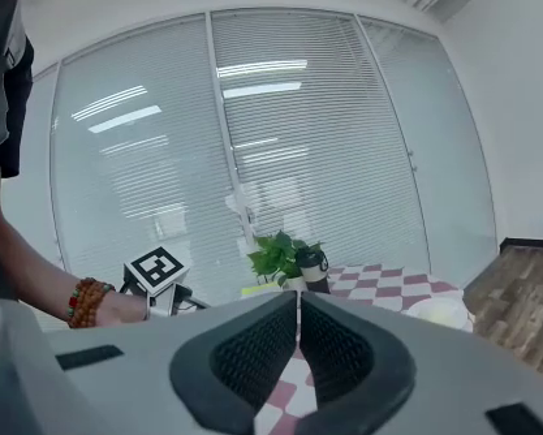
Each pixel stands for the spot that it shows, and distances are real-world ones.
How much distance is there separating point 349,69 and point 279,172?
85.6cm

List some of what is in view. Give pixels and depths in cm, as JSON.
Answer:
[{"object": "pale plate", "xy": [442, 315], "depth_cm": 35.8}]

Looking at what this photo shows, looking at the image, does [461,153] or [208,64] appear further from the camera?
[461,153]

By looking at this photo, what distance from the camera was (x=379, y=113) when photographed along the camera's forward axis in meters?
1.028

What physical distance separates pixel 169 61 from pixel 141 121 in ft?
1.295

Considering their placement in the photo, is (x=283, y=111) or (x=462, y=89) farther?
(x=462, y=89)

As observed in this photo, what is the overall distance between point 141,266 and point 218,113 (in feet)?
2.997

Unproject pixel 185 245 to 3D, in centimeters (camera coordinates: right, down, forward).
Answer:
(-42.0, 13.9, 94.9)

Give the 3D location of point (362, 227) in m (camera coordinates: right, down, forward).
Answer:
(0.506, 0.062, 1.027)

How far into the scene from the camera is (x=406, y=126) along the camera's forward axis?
3.436 ft

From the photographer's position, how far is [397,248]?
105.6cm

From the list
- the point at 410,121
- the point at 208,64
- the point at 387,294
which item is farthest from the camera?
the point at 410,121

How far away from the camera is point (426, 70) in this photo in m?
1.070

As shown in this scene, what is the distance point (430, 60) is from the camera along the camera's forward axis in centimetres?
107.6

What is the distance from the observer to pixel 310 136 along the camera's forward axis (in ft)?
3.230

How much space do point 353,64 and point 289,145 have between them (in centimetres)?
76.9

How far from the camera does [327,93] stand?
988mm

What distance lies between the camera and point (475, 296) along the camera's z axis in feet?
3.263
